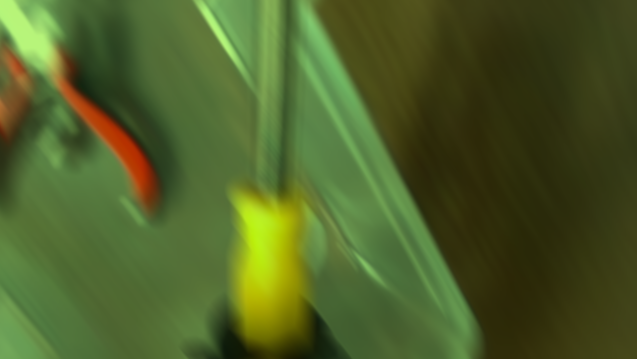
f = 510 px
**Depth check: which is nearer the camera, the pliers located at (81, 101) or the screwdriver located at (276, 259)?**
The screwdriver

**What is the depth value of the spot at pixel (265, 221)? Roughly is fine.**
Around 8 cm

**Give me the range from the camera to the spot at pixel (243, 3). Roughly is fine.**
Around 24 cm

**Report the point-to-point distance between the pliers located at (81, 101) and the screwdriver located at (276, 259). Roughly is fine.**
Around 16 cm

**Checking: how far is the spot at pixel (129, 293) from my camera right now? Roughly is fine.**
Around 25 cm

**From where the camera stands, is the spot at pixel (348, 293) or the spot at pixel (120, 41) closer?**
The spot at pixel (120, 41)

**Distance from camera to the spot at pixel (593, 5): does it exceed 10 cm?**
Yep

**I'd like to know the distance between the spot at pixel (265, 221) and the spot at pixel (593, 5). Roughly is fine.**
Around 28 cm

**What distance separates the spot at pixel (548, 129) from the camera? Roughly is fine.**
Around 30 cm

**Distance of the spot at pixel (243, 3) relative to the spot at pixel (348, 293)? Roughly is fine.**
Around 16 cm

